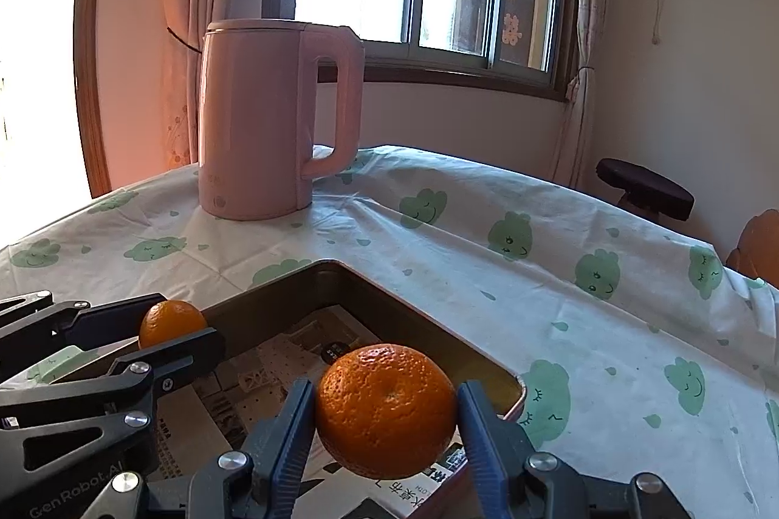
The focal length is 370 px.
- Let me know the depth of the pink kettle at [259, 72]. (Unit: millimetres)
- The pink kettle at [259, 72] sits about 300 millimetres away.
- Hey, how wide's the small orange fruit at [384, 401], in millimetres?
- 43 millimetres wide.
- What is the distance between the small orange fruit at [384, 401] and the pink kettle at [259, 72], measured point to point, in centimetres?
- They're about 33.3 centimetres apart.
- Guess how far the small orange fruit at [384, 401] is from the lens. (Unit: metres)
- 0.105 metres from the camera.
